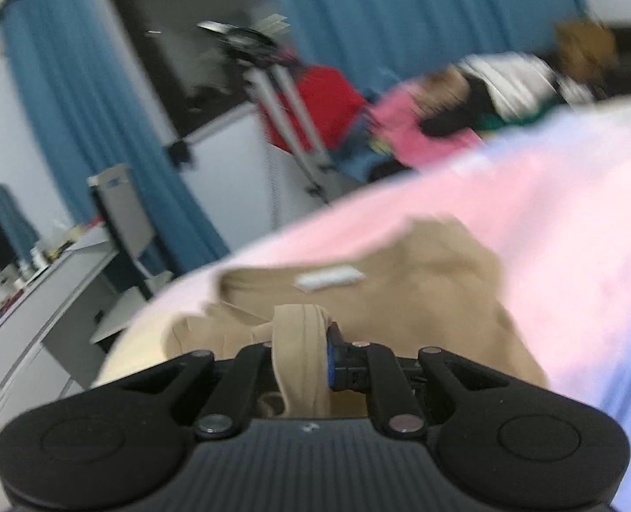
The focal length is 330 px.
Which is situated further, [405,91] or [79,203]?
[79,203]

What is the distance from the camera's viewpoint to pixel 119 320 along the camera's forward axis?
1162 millimetres

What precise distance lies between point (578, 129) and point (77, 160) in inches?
77.42

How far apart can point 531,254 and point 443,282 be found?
9.6 cm

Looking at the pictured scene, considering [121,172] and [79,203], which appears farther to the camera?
[79,203]

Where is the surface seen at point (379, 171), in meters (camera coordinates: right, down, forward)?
(0.224, -0.294, 1.097)

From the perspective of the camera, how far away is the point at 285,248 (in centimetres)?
39.1

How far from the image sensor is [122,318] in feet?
3.83

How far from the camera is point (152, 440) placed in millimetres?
49

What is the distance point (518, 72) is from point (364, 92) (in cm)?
64.2

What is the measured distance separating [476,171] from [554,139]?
0.14 meters

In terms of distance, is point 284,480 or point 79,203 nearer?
point 284,480

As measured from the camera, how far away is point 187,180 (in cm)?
152.1

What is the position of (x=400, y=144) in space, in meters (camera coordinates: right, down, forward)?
(0.291, -0.379, 1.039)

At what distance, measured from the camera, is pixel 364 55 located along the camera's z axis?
1164 mm

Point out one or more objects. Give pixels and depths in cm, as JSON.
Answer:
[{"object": "pink duvet", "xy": [548, 243], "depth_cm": 21.9}]

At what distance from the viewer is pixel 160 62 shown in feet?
4.47

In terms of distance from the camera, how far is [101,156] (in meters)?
1.35
